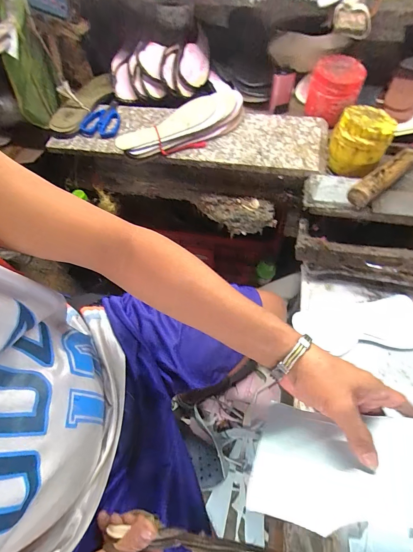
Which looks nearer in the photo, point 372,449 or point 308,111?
point 372,449

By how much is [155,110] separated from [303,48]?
386 millimetres

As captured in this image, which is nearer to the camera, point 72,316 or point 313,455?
point 313,455

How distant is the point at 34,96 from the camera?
2.313 feet

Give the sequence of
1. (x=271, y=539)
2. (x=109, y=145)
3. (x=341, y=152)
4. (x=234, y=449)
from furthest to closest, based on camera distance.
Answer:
(x=234, y=449)
(x=109, y=145)
(x=341, y=152)
(x=271, y=539)

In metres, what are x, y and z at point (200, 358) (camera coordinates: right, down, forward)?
(-0.010, 0.142, 0.543)

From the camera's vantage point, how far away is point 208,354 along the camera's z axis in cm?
55.0

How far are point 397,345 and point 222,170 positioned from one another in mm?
467

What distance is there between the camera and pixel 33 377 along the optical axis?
13.52 inches

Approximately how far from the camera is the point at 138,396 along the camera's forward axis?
0.52 m

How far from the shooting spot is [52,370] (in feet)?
1.19

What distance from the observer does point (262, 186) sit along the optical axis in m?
0.62

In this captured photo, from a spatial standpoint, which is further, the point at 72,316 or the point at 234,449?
the point at 234,449

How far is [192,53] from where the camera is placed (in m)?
0.67

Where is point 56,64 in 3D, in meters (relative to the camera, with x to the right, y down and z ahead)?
(-0.326, -0.461, 0.663)

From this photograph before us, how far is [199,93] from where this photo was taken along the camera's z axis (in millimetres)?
669

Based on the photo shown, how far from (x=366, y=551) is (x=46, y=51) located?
3.429 feet

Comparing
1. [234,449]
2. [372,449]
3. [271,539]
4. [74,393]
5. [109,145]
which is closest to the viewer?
[372,449]

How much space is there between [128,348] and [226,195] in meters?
0.37

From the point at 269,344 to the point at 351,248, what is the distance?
345 millimetres

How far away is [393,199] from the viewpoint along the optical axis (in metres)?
0.56

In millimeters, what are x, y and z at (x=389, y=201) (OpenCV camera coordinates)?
(332, -136, 561)

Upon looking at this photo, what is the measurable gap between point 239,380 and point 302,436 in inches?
26.52
